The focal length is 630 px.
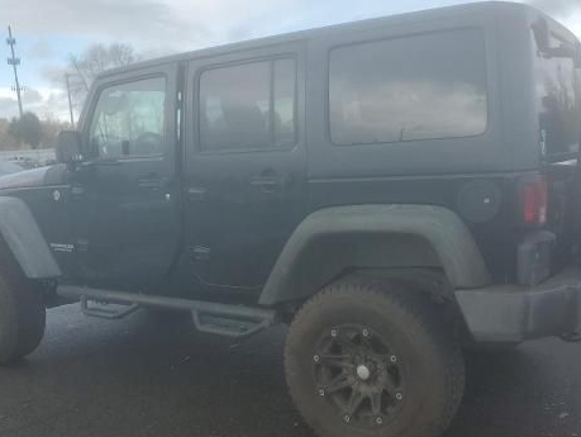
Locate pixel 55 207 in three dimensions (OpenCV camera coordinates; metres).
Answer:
(-1.68, -0.08, 4.61)

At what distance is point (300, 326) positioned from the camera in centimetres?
324

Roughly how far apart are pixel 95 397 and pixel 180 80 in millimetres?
2102

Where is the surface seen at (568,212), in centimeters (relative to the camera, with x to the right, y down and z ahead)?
(141, -3, 317)

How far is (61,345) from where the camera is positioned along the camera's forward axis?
5345 millimetres

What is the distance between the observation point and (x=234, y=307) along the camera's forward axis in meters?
3.81

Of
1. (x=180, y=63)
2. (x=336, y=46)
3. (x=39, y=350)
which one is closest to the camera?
(x=336, y=46)

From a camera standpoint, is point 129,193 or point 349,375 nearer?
point 349,375

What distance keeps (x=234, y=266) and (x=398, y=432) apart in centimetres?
137

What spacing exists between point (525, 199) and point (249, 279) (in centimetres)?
164

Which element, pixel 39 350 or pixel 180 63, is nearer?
pixel 180 63

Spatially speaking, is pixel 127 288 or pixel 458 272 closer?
pixel 458 272

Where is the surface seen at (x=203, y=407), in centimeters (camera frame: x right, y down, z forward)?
(-54, 116, 388)

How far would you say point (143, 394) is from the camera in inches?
163

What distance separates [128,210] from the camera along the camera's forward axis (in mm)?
4183

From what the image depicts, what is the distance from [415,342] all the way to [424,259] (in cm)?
43

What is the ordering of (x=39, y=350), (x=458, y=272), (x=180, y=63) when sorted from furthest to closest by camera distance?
(x=39, y=350) → (x=180, y=63) → (x=458, y=272)

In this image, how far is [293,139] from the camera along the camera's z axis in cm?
344

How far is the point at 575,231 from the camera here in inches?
122

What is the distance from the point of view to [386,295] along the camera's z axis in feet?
9.87

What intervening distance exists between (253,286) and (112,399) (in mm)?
1251

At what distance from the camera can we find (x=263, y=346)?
503 cm

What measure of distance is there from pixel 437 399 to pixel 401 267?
0.68 metres
